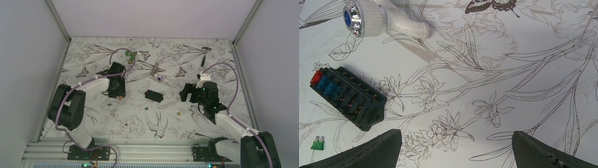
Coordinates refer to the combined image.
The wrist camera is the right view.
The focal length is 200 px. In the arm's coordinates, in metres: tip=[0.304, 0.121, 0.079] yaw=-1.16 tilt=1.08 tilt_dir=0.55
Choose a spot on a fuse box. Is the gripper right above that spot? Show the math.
Fuse box: pixel (347, 97)
Where the gripper would land: (472, 138)
Gap right in the image ≈ -0.148 m
Gap up in the image ≈ 0.051 m
Image right, in the arm's axes = (cos(yaw), sin(yaw)) = (cos(-1.16), sin(-1.16)) = (0.399, -0.917)
Image up, in the arm's axes = (-sin(yaw), cos(yaw)) = (0.917, 0.399)
Move = gap right × image right + gap up × image up = -0.148 × (0.399, -0.917) + 0.051 × (0.917, 0.399) = (-0.012, 0.156) m
Target = tip + move = (0.304, 0.121) + (-0.012, 0.156) = (0.292, 0.277) m
Length of the move = √((-0.012)² + 0.156²) = 0.156 m
Lined up (within 0.02 m)? 0.156 ≥ 0.02, so no
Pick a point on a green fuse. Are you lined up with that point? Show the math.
Green fuse: pixel (317, 143)
Where the gripper would land: (472, 138)
Gap right in the image ≈ -0.223 m
Gap up in the image ≈ -0.003 m
Image right, in the arm's axes = (cos(yaw), sin(yaw)) = (cos(-1.16), sin(-1.16)) = (0.399, -0.917)
Image up, in the arm's axes = (-sin(yaw), cos(yaw)) = (0.917, 0.399)
Move = gap right × image right + gap up × image up = -0.223 × (0.399, -0.917) + (-0.003) × (0.917, 0.399) = (-0.092, 0.203) m
Target = tip + move = (0.304, 0.121) + (-0.092, 0.203) = (0.212, 0.324) m
Length of the move = √((-0.092)² + 0.203²) = 0.223 m
Lined up (within 0.02 m)? 0.223 ≥ 0.02, so no
